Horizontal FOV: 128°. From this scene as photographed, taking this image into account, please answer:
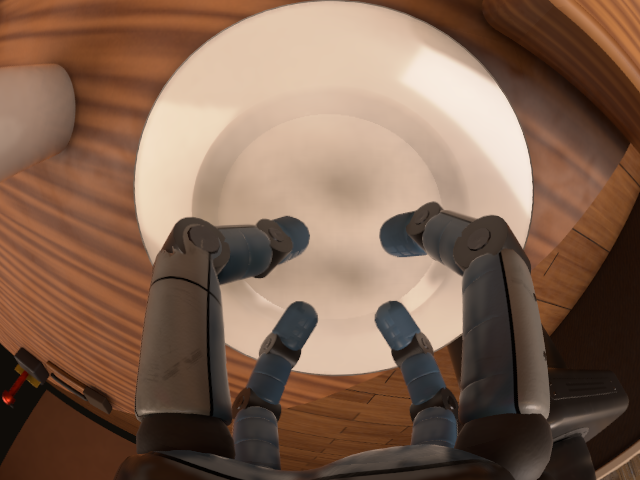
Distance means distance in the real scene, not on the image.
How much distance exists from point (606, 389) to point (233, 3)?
52.1 centimetres

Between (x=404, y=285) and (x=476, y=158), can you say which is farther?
(x=404, y=285)

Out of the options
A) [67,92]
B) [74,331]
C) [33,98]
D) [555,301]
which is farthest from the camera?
[555,301]

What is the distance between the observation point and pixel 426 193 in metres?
0.15

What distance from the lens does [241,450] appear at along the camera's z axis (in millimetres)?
84

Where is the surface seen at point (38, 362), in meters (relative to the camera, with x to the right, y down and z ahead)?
(-0.625, 0.272, 0.373)

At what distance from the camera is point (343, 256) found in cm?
17.9

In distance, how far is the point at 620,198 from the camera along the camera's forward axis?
0.81 meters

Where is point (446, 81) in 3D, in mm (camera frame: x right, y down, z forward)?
(63, -79, 118)

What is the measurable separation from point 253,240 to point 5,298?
60.5 centimetres

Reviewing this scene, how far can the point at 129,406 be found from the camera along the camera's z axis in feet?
1.21

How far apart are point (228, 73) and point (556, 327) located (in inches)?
73.36

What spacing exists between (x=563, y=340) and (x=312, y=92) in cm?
178.1

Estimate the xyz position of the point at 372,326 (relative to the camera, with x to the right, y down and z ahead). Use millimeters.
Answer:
(38, 63, 200)

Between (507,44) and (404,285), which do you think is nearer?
(507,44)

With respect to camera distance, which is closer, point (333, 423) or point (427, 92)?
point (427, 92)

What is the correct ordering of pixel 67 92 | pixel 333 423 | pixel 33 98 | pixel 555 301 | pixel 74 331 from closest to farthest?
1. pixel 33 98
2. pixel 67 92
3. pixel 74 331
4. pixel 555 301
5. pixel 333 423

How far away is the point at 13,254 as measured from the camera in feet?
0.75

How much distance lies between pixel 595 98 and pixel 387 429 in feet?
7.38

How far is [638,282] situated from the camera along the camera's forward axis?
0.72 m

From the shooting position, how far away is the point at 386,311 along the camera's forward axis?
0.453 ft

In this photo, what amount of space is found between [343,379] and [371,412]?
172.9cm

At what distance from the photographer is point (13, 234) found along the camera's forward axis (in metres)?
0.21
